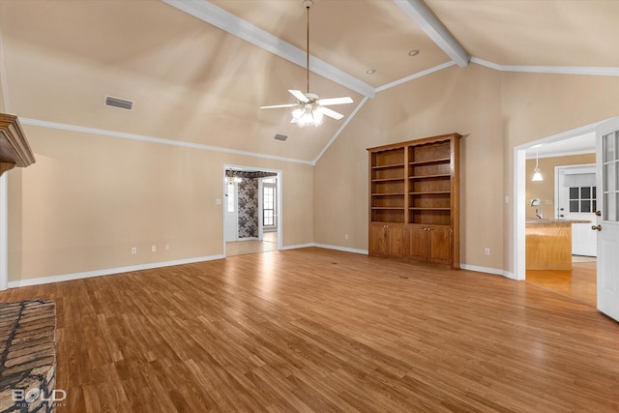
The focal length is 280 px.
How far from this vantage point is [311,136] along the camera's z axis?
7.39m

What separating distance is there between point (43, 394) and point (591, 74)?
5.32 metres

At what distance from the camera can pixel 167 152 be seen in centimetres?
576

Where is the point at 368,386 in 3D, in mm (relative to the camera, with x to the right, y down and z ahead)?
(402, 1236, 1910)

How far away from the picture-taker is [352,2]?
3594 millimetres

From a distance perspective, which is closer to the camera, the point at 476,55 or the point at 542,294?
the point at 542,294

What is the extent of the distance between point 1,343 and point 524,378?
2865 millimetres

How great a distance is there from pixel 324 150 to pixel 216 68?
159 inches

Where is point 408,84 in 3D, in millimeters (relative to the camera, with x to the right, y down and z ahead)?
(2142, -2633, 6008)

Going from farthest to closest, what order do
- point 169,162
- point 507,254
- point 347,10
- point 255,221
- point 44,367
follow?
point 255,221 → point 169,162 → point 507,254 → point 347,10 → point 44,367

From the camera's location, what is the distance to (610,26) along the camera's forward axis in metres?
2.51

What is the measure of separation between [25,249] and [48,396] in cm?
509

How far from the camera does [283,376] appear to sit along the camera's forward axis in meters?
2.02

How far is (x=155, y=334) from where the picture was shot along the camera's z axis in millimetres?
2688

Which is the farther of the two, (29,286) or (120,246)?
(120,246)

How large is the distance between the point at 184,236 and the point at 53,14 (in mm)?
3974

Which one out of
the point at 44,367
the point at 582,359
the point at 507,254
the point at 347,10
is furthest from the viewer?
the point at 507,254

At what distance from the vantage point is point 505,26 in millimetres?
3277

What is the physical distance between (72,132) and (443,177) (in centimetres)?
686

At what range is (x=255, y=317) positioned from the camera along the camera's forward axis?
121 inches

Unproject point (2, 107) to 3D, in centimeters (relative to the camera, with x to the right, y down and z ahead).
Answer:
(-434, -139, 393)

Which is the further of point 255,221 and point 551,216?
point 255,221

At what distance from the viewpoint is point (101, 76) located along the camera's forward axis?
4.14 meters
